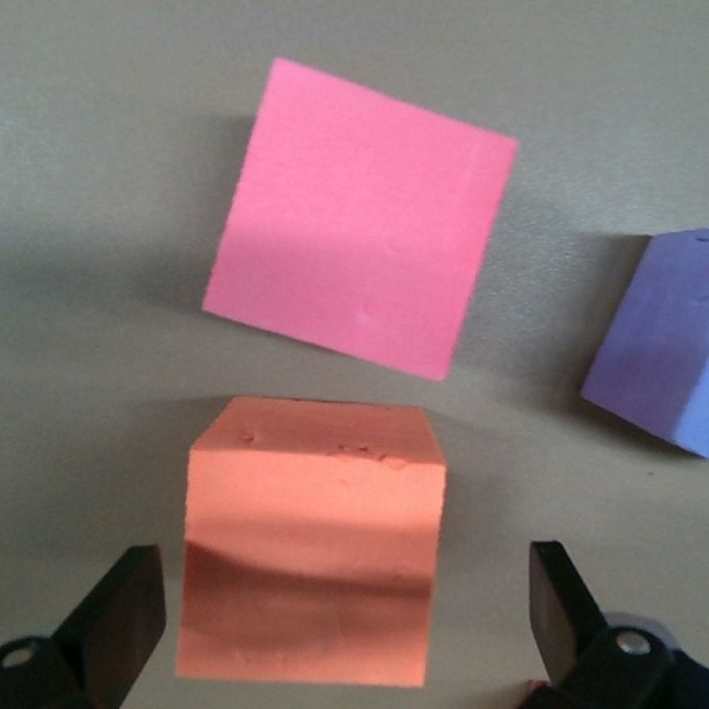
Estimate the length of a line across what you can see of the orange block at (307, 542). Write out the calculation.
Physical size ≈ 5.9 cm
Edge pixels: (185, 536), (437, 550)
Apparent size = √((437 − 185)² + (550 − 536)²) = 252 px
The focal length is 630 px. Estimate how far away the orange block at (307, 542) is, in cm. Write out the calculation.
Distance from the camera = focal length × physical size ÷ apparent size = 630 × 5.9 ÷ 252 = 14.8 cm
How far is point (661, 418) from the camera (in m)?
0.16
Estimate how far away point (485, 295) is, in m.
0.21
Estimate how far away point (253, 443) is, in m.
0.15
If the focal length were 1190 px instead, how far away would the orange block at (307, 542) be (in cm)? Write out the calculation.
Distance from the camera = focal length × physical size ÷ apparent size = 1190 × 5.9 ÷ 252 = 27.9 cm
